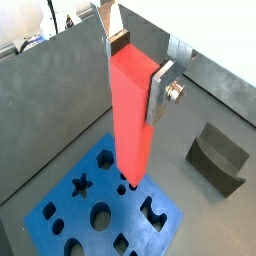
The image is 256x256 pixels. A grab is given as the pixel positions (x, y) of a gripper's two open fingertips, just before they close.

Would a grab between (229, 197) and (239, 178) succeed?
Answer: No

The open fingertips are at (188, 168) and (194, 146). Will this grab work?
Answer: No

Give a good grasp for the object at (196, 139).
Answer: [[210, 184], [225, 169]]

